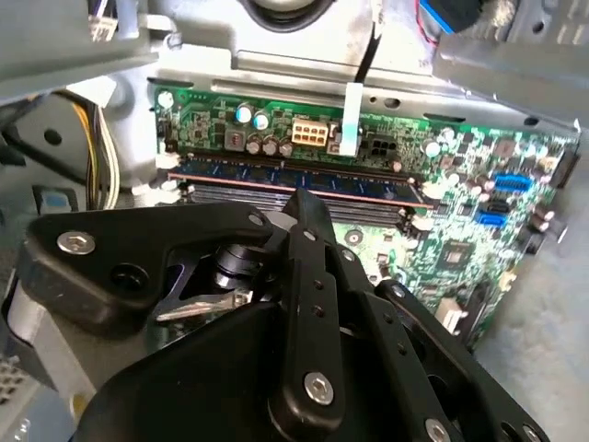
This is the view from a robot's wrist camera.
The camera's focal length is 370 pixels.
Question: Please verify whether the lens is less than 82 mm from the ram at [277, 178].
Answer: No.

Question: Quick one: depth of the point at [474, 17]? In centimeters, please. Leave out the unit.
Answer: 14

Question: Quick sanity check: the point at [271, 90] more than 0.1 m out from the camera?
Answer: Yes.

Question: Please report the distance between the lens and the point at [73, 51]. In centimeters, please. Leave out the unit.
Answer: 12

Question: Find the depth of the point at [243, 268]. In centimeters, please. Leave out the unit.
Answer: 11

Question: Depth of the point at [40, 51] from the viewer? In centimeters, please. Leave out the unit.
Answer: 10

